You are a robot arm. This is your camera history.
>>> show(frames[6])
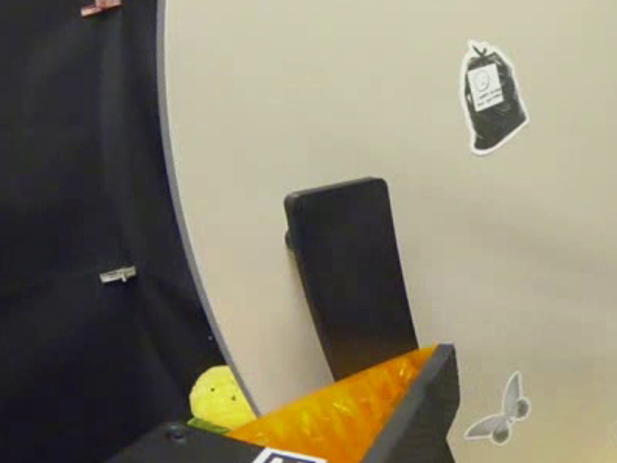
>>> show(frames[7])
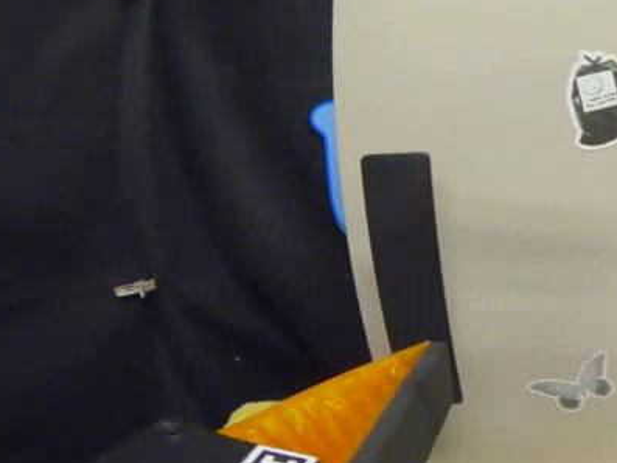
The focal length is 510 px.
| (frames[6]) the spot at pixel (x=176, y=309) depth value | 51.7 in. |
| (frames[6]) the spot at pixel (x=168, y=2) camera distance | 6.0 in. |
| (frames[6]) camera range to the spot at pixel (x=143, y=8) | 43.7 in. |
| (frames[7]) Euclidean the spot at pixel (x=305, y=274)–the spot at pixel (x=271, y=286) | 3.9 in. |
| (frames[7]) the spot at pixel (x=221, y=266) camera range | 43.2 in. |
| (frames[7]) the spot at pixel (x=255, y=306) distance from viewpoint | 43.3 in. |
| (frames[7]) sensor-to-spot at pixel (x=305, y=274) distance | 39.2 in. |
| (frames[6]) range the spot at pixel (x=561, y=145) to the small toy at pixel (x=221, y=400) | 32.4 in. |
